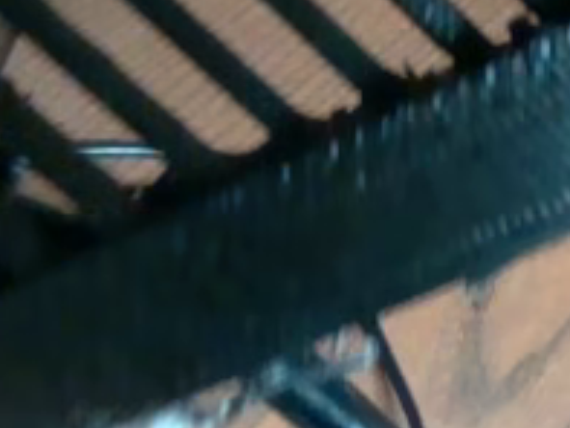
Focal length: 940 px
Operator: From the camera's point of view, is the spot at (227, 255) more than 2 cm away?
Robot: Yes
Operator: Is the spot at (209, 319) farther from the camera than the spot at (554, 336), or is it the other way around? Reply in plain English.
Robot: Comparing the spot at (209, 319) with the spot at (554, 336), the object at greater depth is the spot at (554, 336).
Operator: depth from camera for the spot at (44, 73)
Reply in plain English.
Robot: In this image, the depth of the spot at (44, 73) is roughly 31.6 cm.
